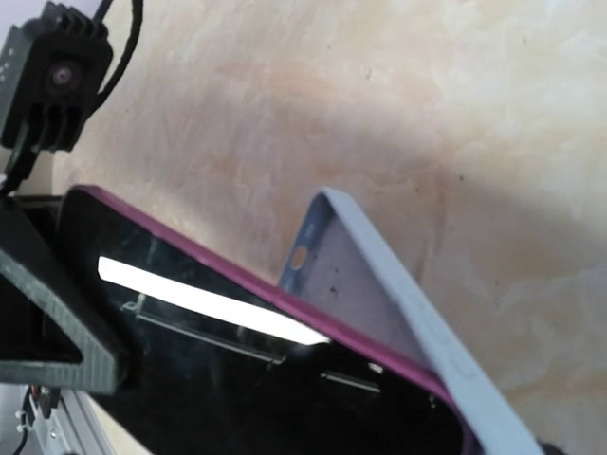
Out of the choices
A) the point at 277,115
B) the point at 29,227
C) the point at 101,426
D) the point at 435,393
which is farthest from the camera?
the point at 101,426

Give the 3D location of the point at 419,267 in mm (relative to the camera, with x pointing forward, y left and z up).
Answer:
(176, -45, -15)

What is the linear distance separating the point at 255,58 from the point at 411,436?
0.806 feet

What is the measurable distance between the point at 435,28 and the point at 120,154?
32.6cm

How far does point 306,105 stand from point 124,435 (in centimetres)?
27.2

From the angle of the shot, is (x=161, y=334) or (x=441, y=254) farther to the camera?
(x=441, y=254)

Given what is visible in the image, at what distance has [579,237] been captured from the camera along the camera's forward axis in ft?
0.442

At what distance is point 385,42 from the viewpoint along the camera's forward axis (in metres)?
0.208

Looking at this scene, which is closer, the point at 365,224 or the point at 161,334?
the point at 161,334

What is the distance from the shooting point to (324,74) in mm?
235

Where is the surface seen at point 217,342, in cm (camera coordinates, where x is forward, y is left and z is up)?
(12.2, 2.1, -2.9)

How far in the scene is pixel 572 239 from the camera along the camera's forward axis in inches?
5.36

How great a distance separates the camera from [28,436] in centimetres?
51.6

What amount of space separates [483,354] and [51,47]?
17.8cm

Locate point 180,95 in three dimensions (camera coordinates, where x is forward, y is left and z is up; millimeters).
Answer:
(354, 89, 100)

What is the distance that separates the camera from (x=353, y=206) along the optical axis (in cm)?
20.2

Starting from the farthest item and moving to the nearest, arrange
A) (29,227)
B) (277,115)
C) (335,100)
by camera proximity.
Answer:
(277,115) → (335,100) → (29,227)

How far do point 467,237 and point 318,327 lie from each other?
8.2 centimetres

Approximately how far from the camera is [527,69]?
6.12 inches

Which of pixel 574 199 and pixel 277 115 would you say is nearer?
pixel 574 199

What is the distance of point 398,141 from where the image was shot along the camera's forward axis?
194mm

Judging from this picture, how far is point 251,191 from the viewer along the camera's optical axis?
0.263 metres

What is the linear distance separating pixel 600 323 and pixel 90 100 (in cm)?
19.1
